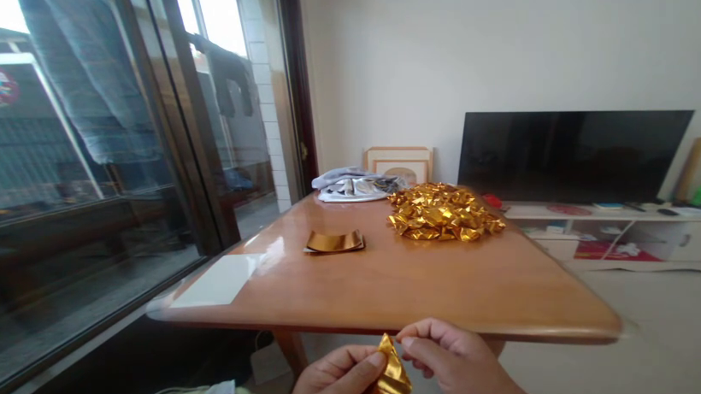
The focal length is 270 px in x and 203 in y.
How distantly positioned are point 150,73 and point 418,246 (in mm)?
995

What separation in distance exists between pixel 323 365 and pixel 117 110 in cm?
204.2

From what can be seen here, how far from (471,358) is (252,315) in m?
0.39

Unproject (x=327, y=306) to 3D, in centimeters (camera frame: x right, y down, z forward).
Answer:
(-3.9, 25.3, 47.4)

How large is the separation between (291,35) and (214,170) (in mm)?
1139

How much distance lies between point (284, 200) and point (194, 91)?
1198 millimetres

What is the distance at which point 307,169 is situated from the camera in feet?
5.95

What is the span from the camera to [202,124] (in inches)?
36.23

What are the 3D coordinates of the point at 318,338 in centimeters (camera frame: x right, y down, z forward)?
(-10.2, 60.9, 88.3)

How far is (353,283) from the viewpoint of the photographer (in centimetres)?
53.7

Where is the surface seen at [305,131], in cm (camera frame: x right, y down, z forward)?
(-26.8, -52.5, 172.0)

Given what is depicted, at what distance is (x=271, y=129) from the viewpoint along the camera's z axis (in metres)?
1.79

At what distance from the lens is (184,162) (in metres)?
0.97

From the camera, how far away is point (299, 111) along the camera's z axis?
5.455 ft

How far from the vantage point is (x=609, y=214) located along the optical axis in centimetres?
157.0

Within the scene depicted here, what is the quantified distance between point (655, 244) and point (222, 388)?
8.396 ft

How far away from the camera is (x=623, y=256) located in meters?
1.60

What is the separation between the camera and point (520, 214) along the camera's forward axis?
160.3cm
